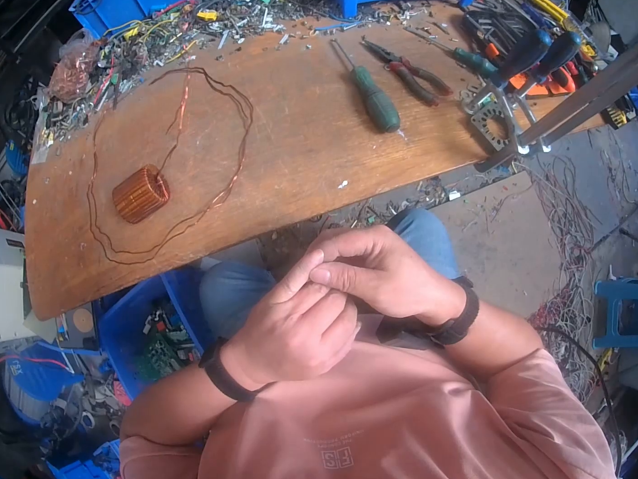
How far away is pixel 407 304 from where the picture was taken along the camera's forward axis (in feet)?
0.692

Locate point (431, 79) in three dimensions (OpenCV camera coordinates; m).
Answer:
(0.165, -0.239, 0.345)

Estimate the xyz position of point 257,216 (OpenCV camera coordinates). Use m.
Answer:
(-0.077, -0.028, 0.342)

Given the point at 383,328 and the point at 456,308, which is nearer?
the point at 456,308

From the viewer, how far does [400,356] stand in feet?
0.911

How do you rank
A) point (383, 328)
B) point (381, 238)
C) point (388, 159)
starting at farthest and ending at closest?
point (388, 159) → point (383, 328) → point (381, 238)

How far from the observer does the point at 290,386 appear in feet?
0.862

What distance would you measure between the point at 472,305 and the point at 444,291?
0.046 meters

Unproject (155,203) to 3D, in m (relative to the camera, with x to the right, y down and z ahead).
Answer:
(-0.207, -0.043, 0.307)

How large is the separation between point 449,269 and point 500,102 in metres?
0.329

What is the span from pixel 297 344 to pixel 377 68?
1.259 feet

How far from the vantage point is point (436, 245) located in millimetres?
519

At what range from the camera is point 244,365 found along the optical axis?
22.8 centimetres

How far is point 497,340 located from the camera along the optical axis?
25.3 centimetres

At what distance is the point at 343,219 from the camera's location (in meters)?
1.079

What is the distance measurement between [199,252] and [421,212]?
0.453 meters

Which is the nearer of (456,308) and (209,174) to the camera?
(456,308)

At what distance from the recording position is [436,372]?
256mm

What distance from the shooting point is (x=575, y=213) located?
0.976 meters

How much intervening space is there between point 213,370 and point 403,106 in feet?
1.312

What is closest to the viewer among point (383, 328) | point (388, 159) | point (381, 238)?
point (381, 238)

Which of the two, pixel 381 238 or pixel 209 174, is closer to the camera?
pixel 381 238

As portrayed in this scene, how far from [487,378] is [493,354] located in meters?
0.039
